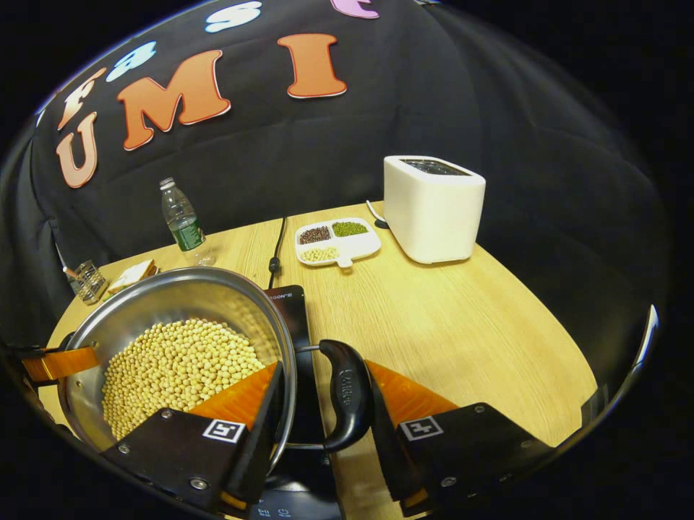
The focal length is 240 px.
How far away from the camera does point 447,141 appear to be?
1.949ft

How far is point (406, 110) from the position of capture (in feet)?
1.699

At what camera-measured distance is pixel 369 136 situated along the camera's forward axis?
0.553 metres

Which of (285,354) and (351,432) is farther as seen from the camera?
(285,354)

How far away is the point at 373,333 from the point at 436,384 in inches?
4.04

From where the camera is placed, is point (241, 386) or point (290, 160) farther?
point (290, 160)

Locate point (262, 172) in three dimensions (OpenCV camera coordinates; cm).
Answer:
(-21.7, -26.8, 54.7)

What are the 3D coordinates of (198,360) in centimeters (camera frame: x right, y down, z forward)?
(-14.1, 11.2, 17.0)

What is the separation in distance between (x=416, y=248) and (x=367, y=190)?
38.2 centimetres

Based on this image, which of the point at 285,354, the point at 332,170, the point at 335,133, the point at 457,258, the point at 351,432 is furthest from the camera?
the point at 332,170

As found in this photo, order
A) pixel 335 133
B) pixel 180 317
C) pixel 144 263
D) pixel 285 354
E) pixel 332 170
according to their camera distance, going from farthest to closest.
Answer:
pixel 332 170 → pixel 335 133 → pixel 144 263 → pixel 180 317 → pixel 285 354

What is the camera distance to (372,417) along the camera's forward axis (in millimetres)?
91

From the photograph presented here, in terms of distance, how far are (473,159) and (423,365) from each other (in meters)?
0.768

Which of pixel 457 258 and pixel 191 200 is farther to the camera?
pixel 191 200

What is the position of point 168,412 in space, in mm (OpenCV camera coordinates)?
(-70, 72, 52)

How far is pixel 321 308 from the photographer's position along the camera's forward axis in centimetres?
30.6

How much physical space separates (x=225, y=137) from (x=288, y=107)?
0.602ft

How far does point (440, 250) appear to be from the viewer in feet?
1.065

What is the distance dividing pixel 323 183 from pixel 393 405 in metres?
0.616

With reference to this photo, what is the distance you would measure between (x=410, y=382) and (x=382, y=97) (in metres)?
0.699

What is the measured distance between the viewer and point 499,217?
72.5 cm

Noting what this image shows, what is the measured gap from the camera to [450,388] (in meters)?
0.180

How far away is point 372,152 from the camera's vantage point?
1.911 ft
